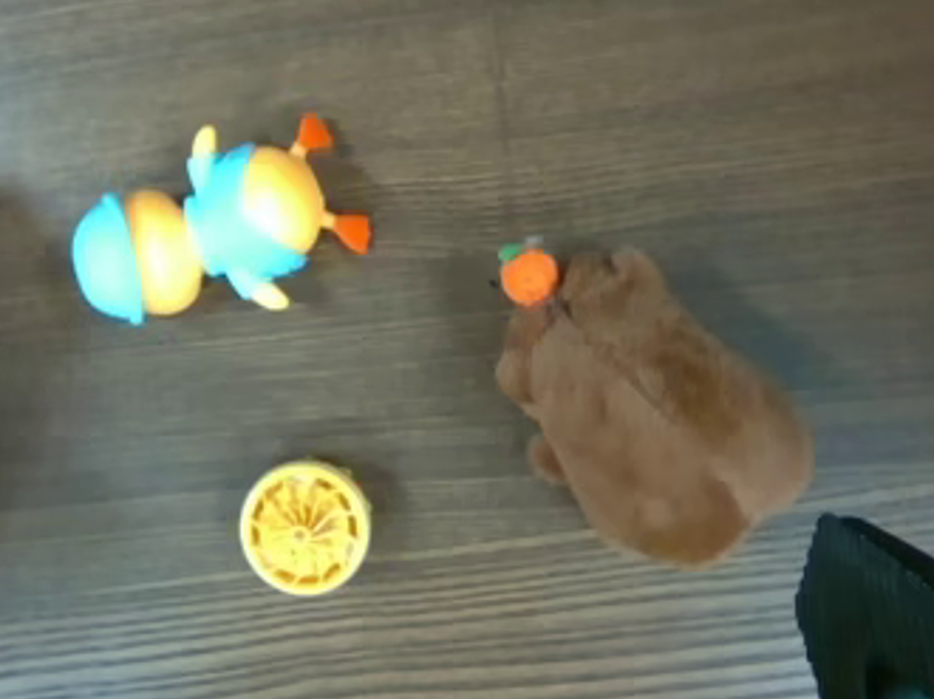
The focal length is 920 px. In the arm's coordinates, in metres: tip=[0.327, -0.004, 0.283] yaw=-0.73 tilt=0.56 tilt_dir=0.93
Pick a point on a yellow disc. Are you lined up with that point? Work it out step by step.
Yellow disc: at (309, 505)
Where the gripper would land: (393, 392)
Offset right in the image ≈ -0.033 m
Offset up in the image ≈ -0.043 m
Image right, in the arm's axes = (cos(yaw), sin(yaw)) = (cos(-0.73), sin(-0.73)) = (0.745, -0.667)
Image up, in the arm's axes = (-sin(yaw), cos(yaw)) = (0.667, 0.745)
Move = offset right × image right + offset up × image up = -0.033 × (0.745, -0.667) + (-0.043) × (0.667, 0.745) = (-0.053, -0.010) m
New position = tip + move = (0.327, -0.004) + (-0.053, -0.010) = (0.274, -0.014) m
Distance to move = √((-0.053)² + (-0.010)²) = 0.054 m
Lined up (within 0.02 m)? 0.054 ≥ 0.02, so no
